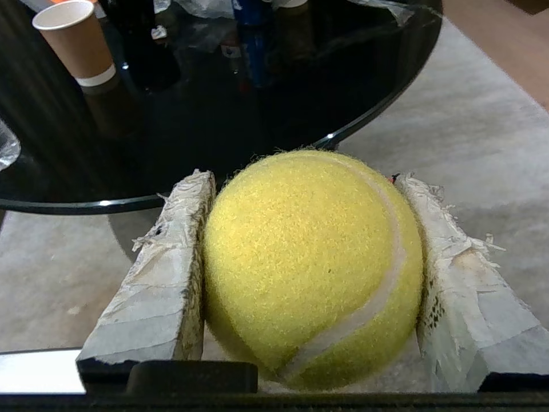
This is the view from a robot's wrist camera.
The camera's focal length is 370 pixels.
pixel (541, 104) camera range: 104.5 cm.
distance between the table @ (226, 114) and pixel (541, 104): 102.2 cm.
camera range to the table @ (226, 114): 46.8 cm.
